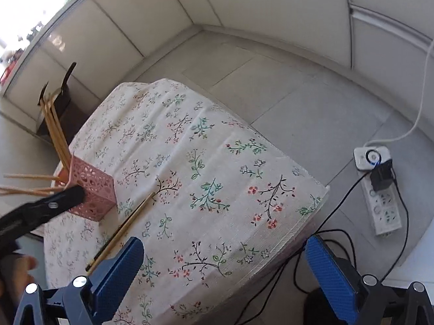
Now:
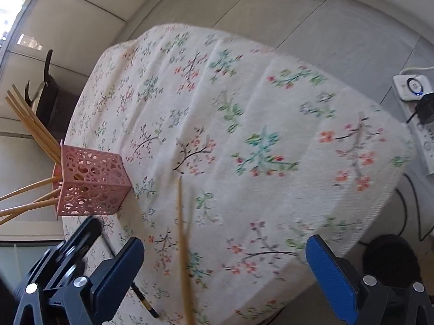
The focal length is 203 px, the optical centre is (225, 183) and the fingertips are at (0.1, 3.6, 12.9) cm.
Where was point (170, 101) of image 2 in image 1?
[159, 147]
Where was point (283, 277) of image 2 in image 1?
[207, 283]
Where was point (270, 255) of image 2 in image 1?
[200, 265]
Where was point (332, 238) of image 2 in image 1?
[245, 259]
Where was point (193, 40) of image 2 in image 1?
[186, 103]
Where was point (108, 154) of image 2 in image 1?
[104, 174]
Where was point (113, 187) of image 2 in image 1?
[103, 199]
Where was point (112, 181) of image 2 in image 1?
[102, 194]
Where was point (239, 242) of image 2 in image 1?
[182, 254]
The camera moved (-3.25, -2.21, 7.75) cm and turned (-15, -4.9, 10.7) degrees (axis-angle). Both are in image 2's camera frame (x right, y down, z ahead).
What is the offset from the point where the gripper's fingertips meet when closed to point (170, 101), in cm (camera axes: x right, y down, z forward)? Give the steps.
Same point in image 1: (159, 147)
Lens distortion: small
Corrected for the turn = (159, 147) rotated by (15, 4.9, -10.7) degrees = (163, 103)
Shift in x = 163 - 170 = -7 px, too small to triangulate
Estimated depth ≈ 23.0 cm
Right of the camera ≈ -6.8 cm
Down from the camera ≈ -10.2 cm
Offset = (right, down, depth) - fingertips = (-6.8, -10.2, 23.0) - (0.1, 3.6, 12.9) = (-6.9, -13.8, 10.1) cm
Between the fingers? no
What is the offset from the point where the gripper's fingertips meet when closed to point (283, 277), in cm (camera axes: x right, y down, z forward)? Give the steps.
Same point in image 1: (207, 283)
Lens distortion: noticeable, but triangulation still works here
Corrected for the turn = (207, 283) rotated by (15, 4.9, -10.7) degrees = (238, 223)
Shift in y = 223 - 277 = -54 px
Pixels from centre = 223 - 183 = 40 px
Depth = (focal length × move down - pixels from centre × move ahead) / shift = (203 × (-2.21) - 40 × 7.75) / (-54) = (-448.63 - 310) / (-54) = -758.63 / (-54) = 14.0 cm
Right of the camera ≈ 4.6 cm
Down from the camera ≈ 7.3 cm
Offset = (right, down, depth) - fingertips = (4.6, 7.3, 14.0) - (0.1, 3.6, 12.9) = (4.5, 3.7, 1.1) cm
Between the fingers? no
